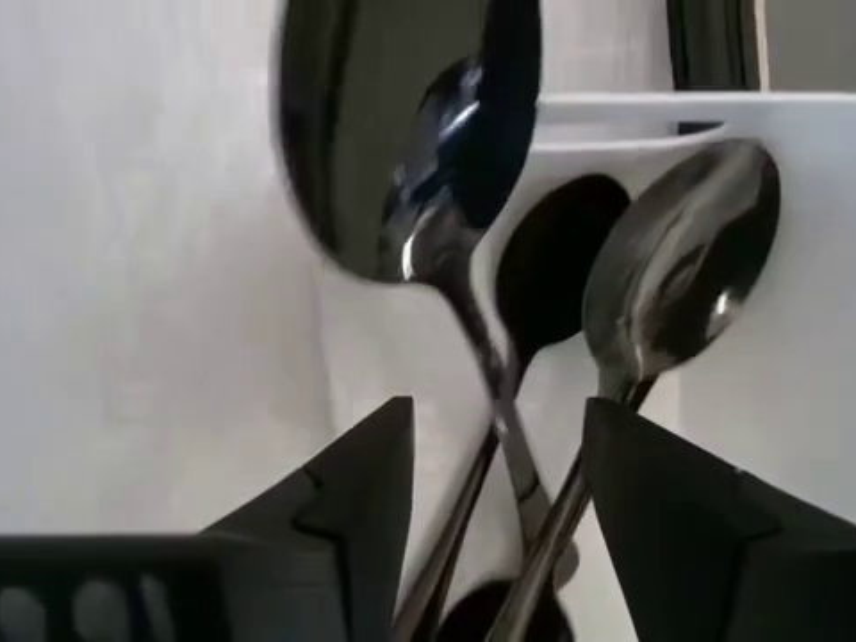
Input: Which way is the silver spoon seen at (682, 257), left or right of the gripper jaws?
Output: right
Input: Could you estimate how far the silver spoon seen at (682, 257) is from the camera in centimetres? Just the number.
Output: 14.9
Input: What is the vertical displacement of the silver spoon seen at (682, 257) from the gripper axis in the gripper frame in centimetres? Just the number. Use signs: + is down.
Output: -1.9
